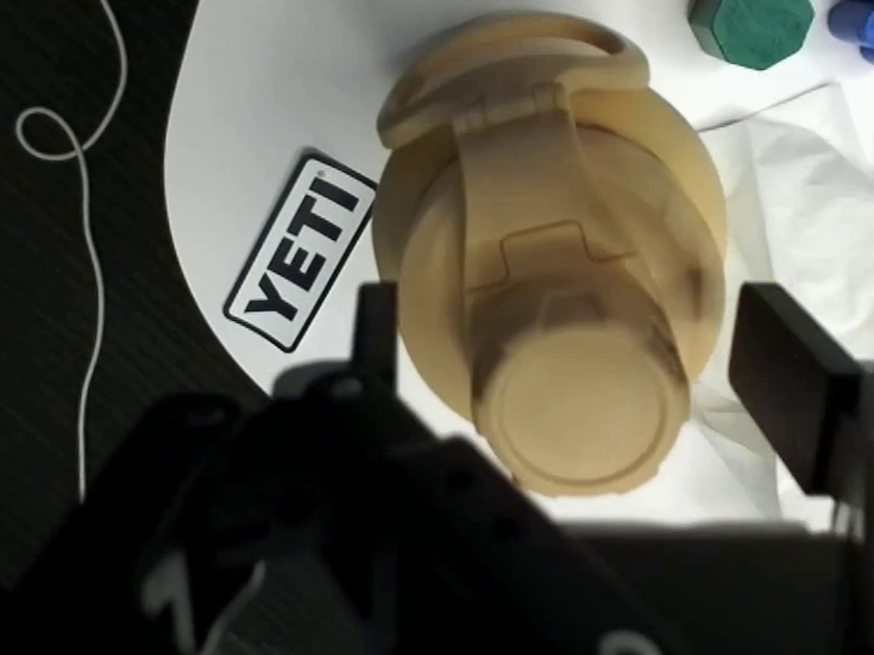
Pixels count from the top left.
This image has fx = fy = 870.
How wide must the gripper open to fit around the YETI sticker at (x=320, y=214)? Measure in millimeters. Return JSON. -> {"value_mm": 44}
